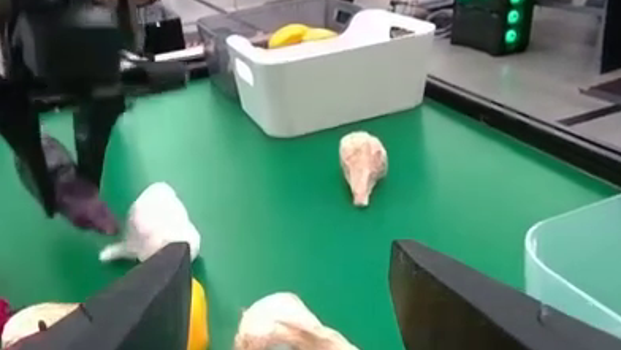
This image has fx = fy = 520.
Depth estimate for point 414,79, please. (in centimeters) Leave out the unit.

56.0

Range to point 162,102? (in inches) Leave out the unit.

25.9

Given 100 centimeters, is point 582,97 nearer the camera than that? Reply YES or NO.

NO

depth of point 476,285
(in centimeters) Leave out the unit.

8.4

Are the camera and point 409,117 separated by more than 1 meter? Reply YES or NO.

NO

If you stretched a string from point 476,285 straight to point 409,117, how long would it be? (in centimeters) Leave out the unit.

48.7

